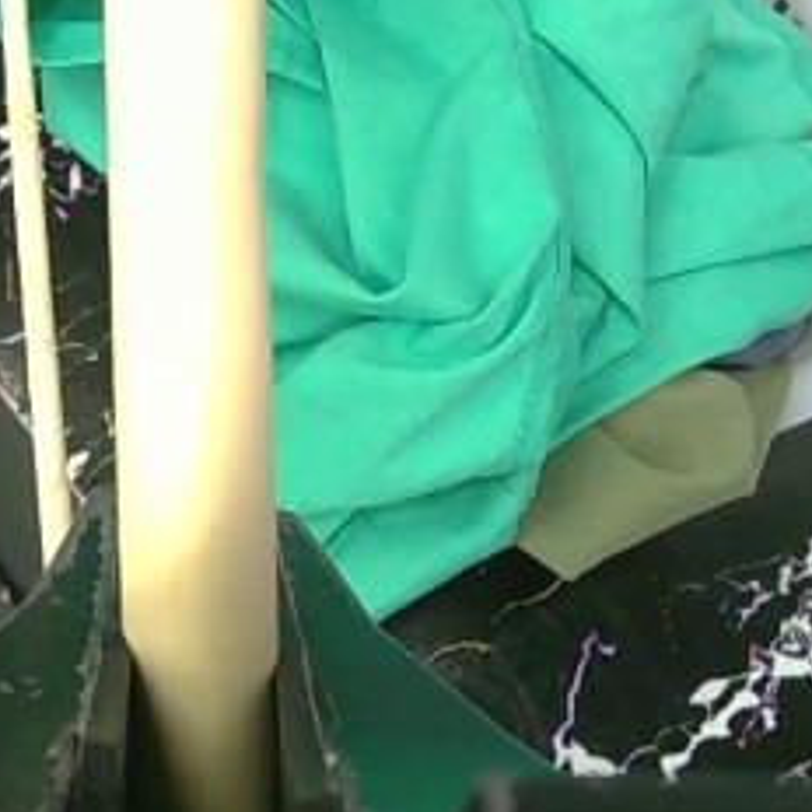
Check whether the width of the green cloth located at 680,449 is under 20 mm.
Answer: No.
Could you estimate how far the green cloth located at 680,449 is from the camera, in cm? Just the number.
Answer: 39.9
